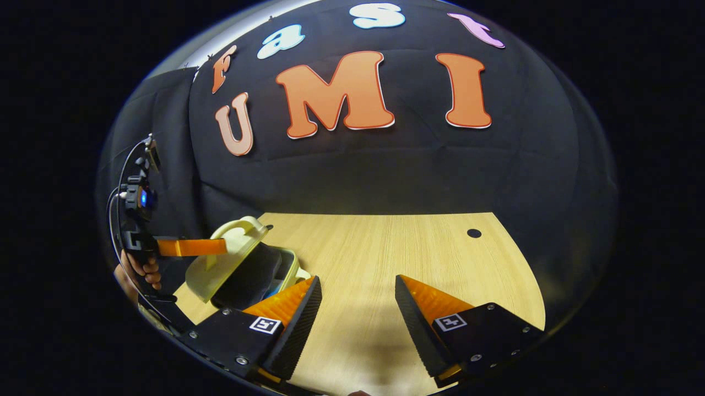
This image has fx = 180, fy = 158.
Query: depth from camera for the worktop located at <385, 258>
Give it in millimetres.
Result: approximately 485 mm
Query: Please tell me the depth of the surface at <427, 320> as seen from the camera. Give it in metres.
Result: approximately 0.072 m
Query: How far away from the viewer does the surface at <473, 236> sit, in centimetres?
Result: approximately 48.3 cm
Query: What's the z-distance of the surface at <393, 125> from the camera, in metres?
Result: approximately 0.448 m
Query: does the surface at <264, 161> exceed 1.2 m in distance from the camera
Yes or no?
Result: no
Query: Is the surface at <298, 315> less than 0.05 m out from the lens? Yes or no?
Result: no
